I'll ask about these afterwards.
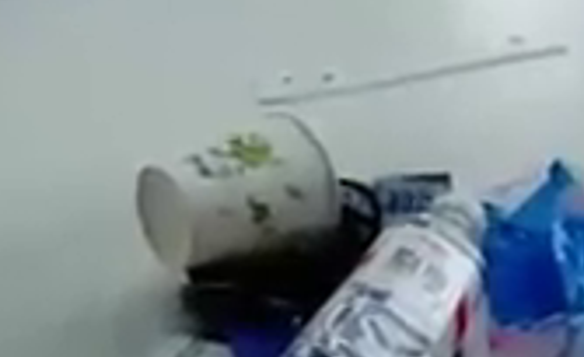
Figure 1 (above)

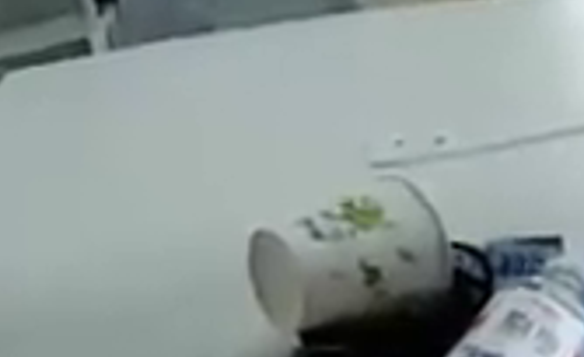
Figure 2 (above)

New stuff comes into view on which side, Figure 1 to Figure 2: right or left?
left

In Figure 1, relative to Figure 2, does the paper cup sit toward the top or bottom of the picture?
top

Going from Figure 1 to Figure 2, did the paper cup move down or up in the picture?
down

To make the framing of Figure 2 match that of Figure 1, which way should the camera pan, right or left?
right

